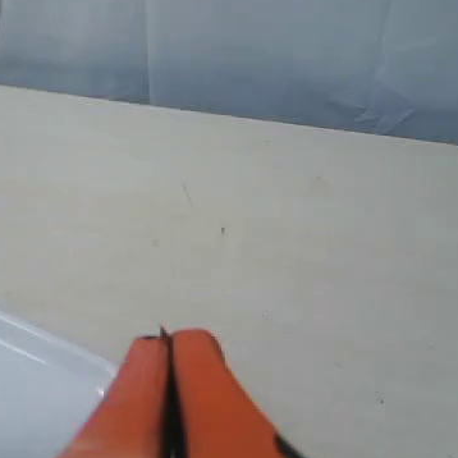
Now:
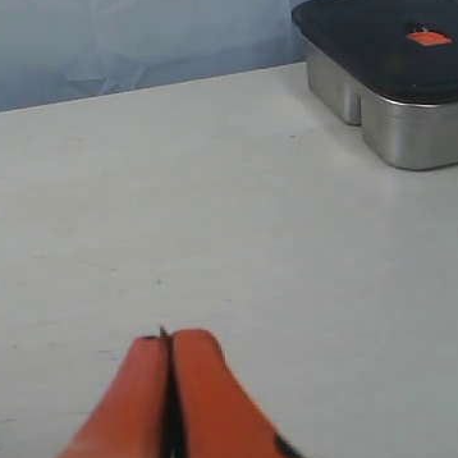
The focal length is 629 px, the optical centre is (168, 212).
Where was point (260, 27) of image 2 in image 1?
out of view
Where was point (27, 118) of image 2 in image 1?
[280, 136]
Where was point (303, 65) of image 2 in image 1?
out of view
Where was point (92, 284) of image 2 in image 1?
[314, 372]
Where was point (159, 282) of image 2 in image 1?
[381, 398]
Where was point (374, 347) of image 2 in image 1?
out of view
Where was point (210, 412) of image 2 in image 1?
on the gripper
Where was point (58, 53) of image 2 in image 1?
[330, 73]
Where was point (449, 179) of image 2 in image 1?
out of view
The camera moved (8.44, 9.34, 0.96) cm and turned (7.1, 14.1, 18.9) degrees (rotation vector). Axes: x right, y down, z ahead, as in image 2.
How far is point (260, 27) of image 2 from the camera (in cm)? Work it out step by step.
Same point in image 1: out of view, so can't triangulate
Depth ≈ 72.1 cm
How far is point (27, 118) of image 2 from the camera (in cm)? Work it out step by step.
Same point in image 1: (280, 136)
Lens distortion: small
Corrected for the turn = (280, 136) rotated by (-7.1, -14.1, -18.9) degrees = (109, 207)
Parallax in y = 207 - 118 = 89 px
Pixels from centre = 207 - 212 = -5 px
Depth = (focal length · move down - pixels from centre · move ahead) / parallax = (629 · 9.34 - (-5) · 0.96) / 89 = (5874.86 - (-4.8)) / 89 = 5879.66 / 89 = 66.1 cm
